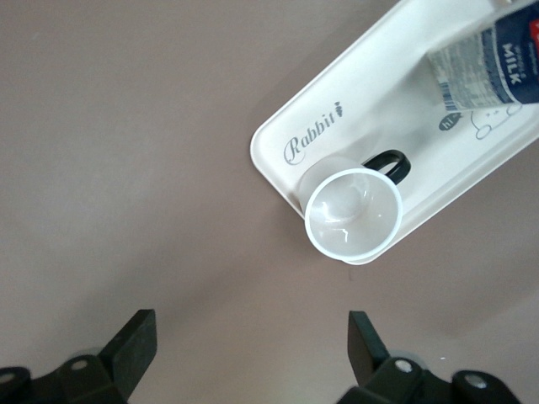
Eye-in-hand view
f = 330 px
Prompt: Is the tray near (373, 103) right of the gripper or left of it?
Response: right

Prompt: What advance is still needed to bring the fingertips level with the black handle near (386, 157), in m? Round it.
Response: 0.20

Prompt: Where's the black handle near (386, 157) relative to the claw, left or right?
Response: right

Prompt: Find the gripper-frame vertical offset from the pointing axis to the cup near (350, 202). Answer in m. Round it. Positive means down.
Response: -0.05

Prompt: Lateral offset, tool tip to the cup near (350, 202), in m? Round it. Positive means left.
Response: -0.11

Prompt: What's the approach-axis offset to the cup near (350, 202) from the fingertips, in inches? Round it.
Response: 10

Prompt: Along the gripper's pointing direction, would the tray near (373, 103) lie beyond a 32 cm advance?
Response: Nope.

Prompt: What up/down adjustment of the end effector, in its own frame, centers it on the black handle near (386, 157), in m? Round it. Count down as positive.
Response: -0.10

